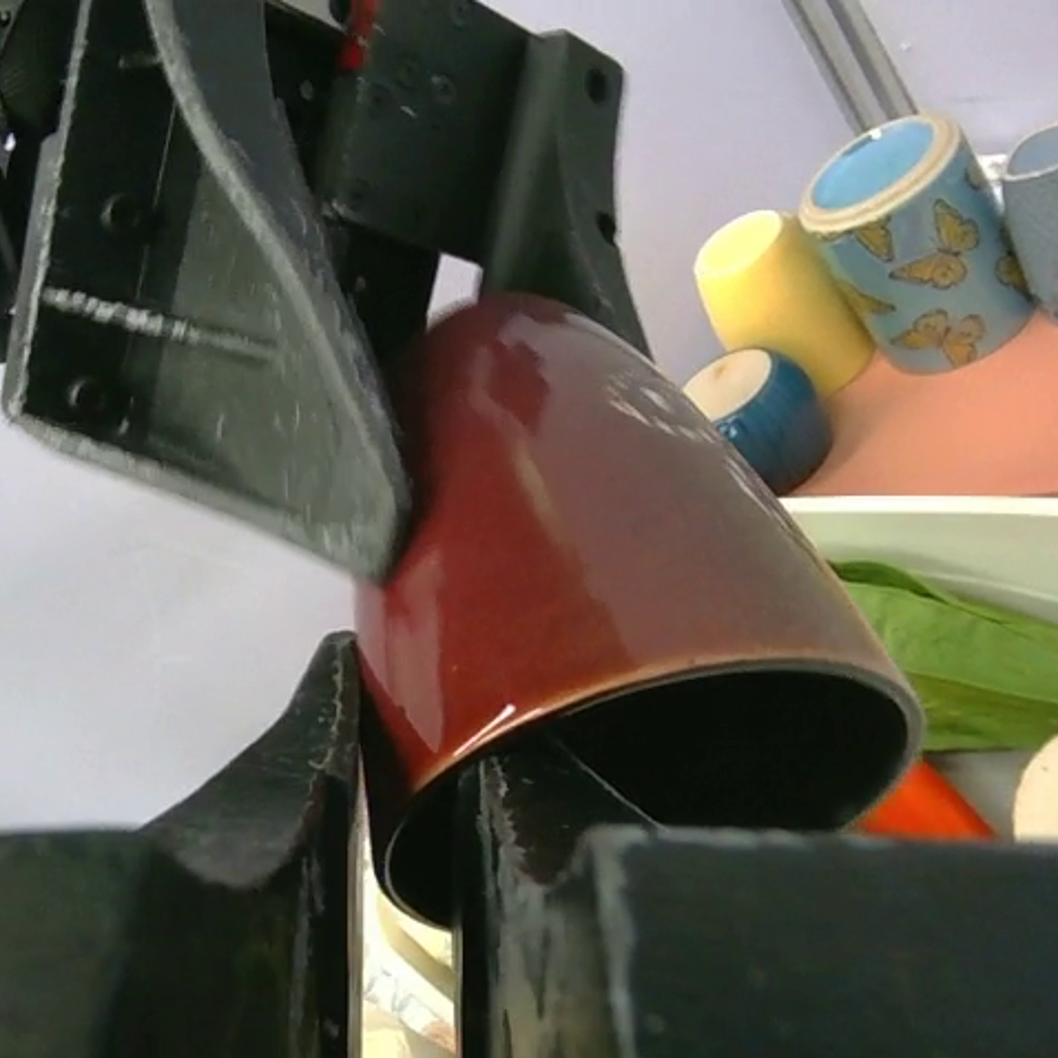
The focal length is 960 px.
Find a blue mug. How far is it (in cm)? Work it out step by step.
Location: (901, 215)
Endpoints: (860, 138), (979, 358)
Size in the image = √((979 − 860)² + (358 − 138)²) = 250 px
Actual size ≈ 13.5 cm
Distance = focal length × actual size ÷ size in the image = 960 × 13.5 ÷ 250 = 51.8 cm
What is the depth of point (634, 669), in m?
0.10
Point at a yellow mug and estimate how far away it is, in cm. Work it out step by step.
Location: (778, 308)
Endpoints: (727, 226), (828, 393)
Size in the image = √((828 − 727)² + (393 − 226)²) = 195 px
Actual size ≈ 11.8 cm
Distance = focal length × actual size ÷ size in the image = 960 × 11.8 ÷ 195 = 58.1 cm
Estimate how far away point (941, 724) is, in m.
0.39
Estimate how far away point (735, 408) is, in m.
0.53
